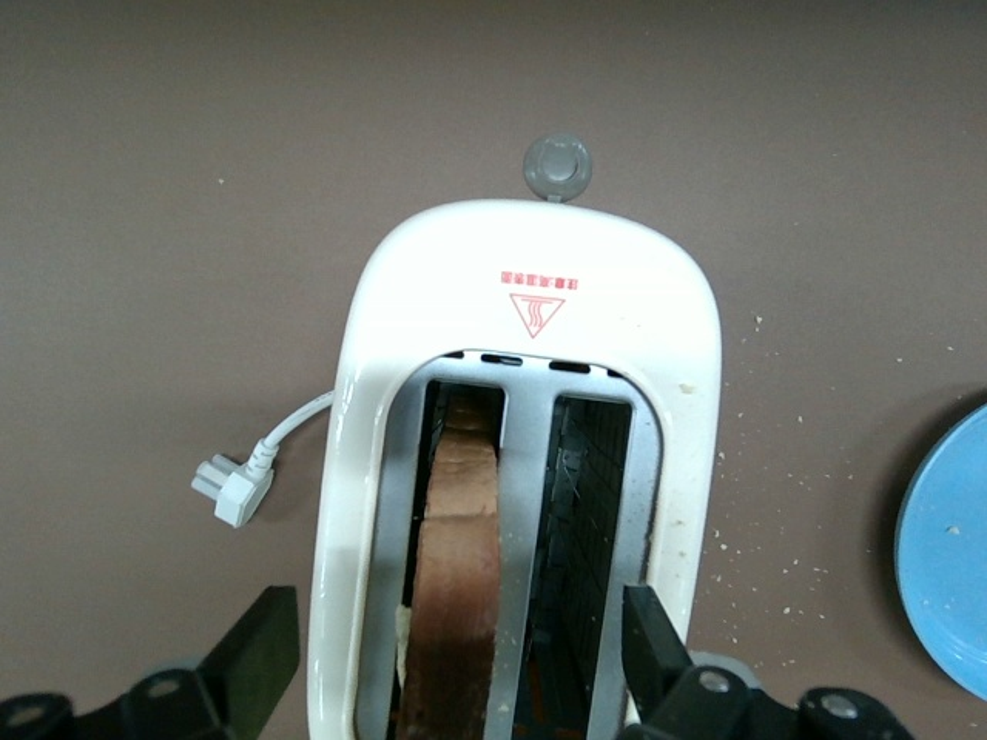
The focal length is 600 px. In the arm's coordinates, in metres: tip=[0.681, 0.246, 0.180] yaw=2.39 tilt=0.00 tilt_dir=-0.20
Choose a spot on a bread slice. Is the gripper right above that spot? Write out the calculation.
Bread slice: pixel (457, 594)
Where the gripper would land: (461, 602)
Error right in the picture ≈ 0.002 m
Error up in the picture ≈ 0.018 m
Picture right, in the arm's axes = (cos(yaw), sin(yaw)) = (cos(2.39), sin(2.39)) = (-0.731, 0.683)
Picture up, in the arm's axes = (-sin(yaw), cos(yaw)) = (-0.683, -0.731)
Move = error right × picture right + error up × picture up = 0.002 × (-0.731, 0.683) + 0.018 × (-0.683, -0.731) = (-0.014, -0.012) m
Goal = tip + move = (0.681, 0.246) + (-0.014, -0.012) = (0.667, 0.234) m
Length of the move = √((-0.014)² + (-0.012)²) = 0.018 m
Lined up (within 0.02 m)? 0.018 < 0.02, so yes
